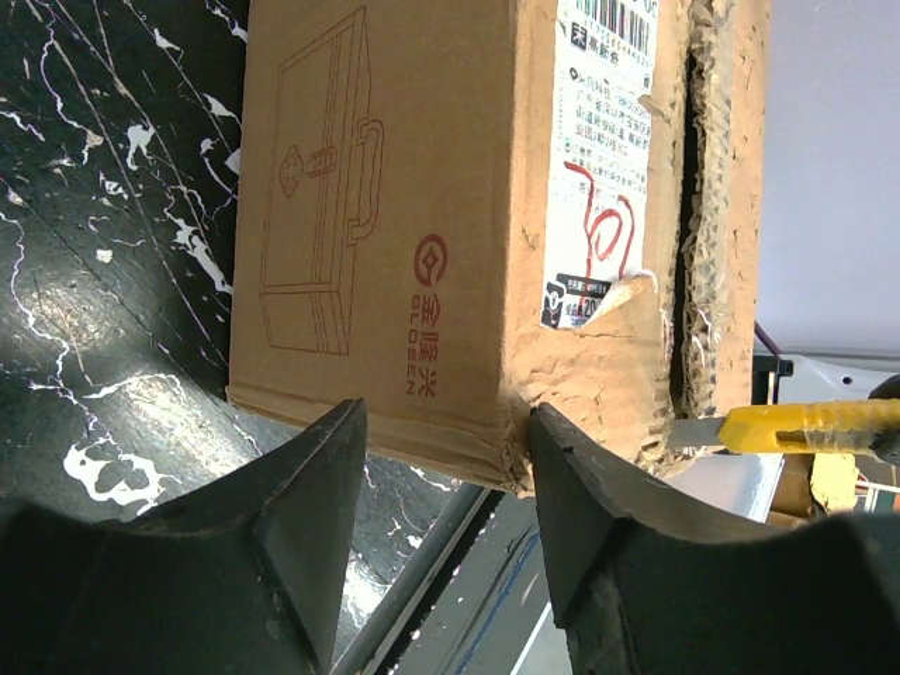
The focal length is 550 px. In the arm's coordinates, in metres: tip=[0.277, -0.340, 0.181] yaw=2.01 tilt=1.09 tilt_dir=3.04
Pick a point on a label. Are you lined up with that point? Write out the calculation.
Label: at (605, 35)
Where the gripper would land, going straight down: (445, 413)
Offset right in the image ≈ 0.042 m
Offset up in the image ≈ 0.111 m
Image right, in the arm's axes = (cos(yaw), sin(yaw)) = (cos(2.01), sin(2.01)) = (-0.425, 0.905)
Image up, in the arm's axes = (-sin(yaw), cos(yaw)) = (-0.905, -0.425)
Move = offset right * image right + offset up * image up = 0.042 * (-0.425, 0.905) + 0.111 * (-0.905, -0.425) = (-0.118, -0.009) m
New position = tip + move = (0.277, -0.340) + (-0.118, -0.009) = (0.159, -0.349) m
Length of the move = sqrt((-0.118)^2 + (-0.009)^2) = 0.118 m
Lined up (within 0.02 m)? 0.118 >= 0.02, so no
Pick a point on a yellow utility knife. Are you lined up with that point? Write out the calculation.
Yellow utility knife: at (861, 428)
Where the gripper would land, going straight down: (445, 413)
Offset right in the image ≈ 0.097 m
Offset up in the image ≈ -0.005 m
Image right, in the arm's axes = (cos(yaw), sin(yaw)) = (cos(2.01), sin(2.01)) = (-0.425, 0.905)
Image up, in the arm's axes = (-sin(yaw), cos(yaw)) = (-0.905, -0.425)
Move = offset right * image right + offset up * image up = 0.097 * (-0.425, 0.905) + (-0.005) * (-0.905, -0.425) = (-0.037, 0.090) m
New position = tip + move = (0.277, -0.340) + (-0.037, 0.090) = (0.240, -0.250) m
Length of the move = sqrt((-0.037)^2 + 0.090^2) = 0.097 m
Lined up (within 0.02 m)? 0.097 >= 0.02, so no
